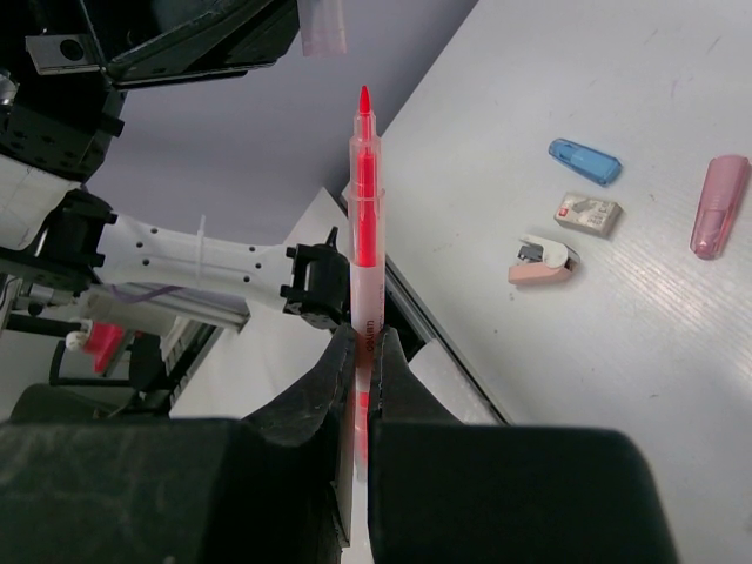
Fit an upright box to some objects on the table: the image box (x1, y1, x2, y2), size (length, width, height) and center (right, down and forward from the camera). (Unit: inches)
1. white eraser: [555, 193, 622, 237], [2.1, 1.3, 0.6], [8.1, -2.5, 17.4] in
2. pink stapler: [509, 235, 580, 286], [2.5, 1.8, 1.1], [6.6, -0.8, 17.9] in

